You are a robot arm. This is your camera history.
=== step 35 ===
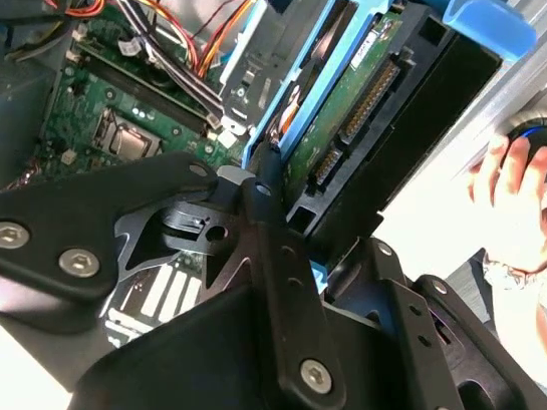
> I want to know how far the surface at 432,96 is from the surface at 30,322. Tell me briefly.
Roughly 10.2 centimeters in a straight line.
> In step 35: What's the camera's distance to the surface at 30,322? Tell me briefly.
About 6.5 centimeters from the camera.
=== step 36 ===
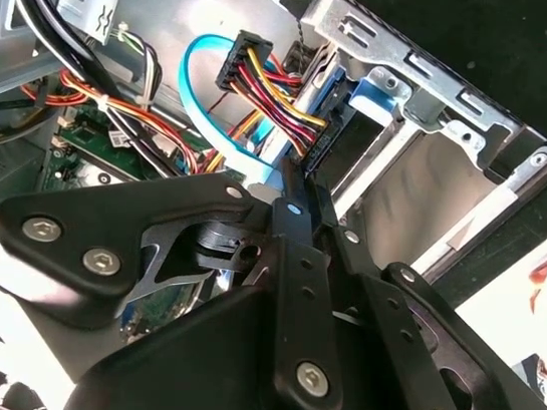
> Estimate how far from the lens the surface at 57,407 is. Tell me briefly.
Somewhere near 6.4 centimeters.
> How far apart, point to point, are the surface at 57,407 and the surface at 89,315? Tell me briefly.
Just about 1.5 centimeters.
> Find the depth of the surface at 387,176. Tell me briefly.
31.4 centimeters or so.
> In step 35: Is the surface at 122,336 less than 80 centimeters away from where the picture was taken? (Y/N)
Y.
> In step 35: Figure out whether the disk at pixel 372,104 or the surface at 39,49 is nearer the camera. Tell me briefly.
Going with the disk at pixel 372,104.
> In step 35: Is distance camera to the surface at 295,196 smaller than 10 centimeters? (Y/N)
N.
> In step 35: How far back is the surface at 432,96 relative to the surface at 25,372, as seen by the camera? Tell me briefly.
Roughly 4.1 centimeters farther from the camera.
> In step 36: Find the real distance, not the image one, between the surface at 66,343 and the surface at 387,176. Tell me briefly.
Just about 28.1 centimeters.
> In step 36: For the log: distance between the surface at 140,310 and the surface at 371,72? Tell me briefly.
Around 37.7 centimeters.
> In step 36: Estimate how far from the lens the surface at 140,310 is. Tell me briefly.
Somewhere near 43.1 centimeters.
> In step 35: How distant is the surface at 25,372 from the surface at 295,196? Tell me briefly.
Close to 8.4 centimeters.
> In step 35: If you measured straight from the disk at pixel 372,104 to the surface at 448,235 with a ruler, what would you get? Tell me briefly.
Estimated: 42.7 centimeters.
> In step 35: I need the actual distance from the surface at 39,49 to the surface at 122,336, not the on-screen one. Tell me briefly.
My estimate is 29.7 centimeters.
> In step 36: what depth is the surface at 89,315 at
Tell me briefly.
It's 7.0 centimeters away.
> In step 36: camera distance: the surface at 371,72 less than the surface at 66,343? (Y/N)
N.
